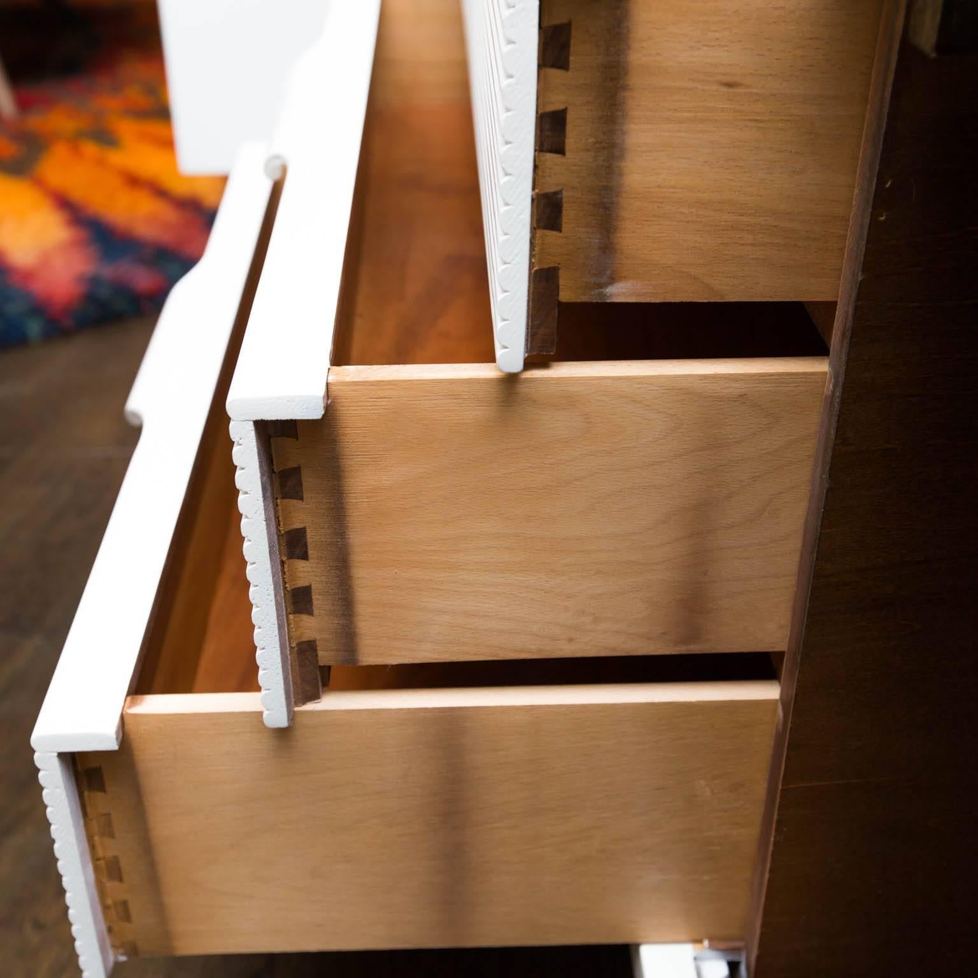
How far is the open drawer @ 372,744 away from the scalloped carved edge @ 262,570?
Answer:
It comes to 125 mm.
the depth at the scalloped carved edge @ 262,570?
Answer:
Around 804 mm.
Could you tell me how long the scalloped carved edge @ 262,570 is in the real world?
Answer:
close to 146 mm
